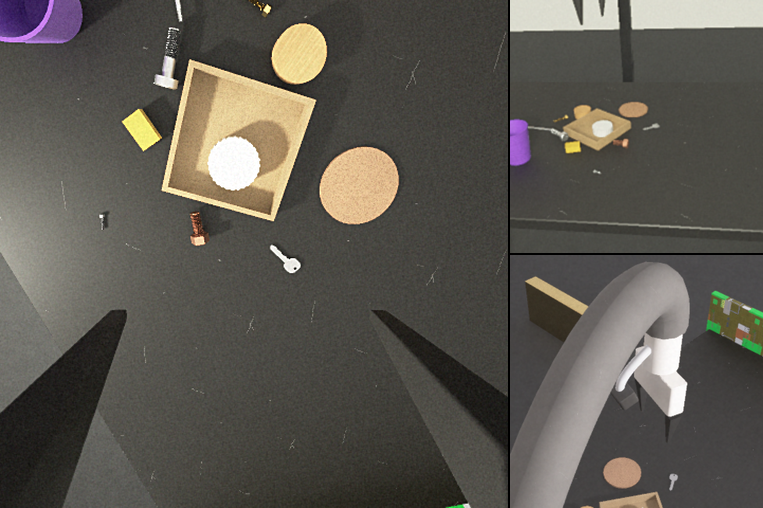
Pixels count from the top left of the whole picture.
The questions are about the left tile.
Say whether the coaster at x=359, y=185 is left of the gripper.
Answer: No
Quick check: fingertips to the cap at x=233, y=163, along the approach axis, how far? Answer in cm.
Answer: Approximately 27.3 cm.
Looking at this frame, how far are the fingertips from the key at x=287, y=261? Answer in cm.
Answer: Something like 32.0 cm.
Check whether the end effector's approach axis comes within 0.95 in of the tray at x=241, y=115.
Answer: No
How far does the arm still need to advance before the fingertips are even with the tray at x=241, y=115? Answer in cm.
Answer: About 29.3 cm.
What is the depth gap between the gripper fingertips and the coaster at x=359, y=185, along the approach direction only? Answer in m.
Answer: I'd say 0.289 m.
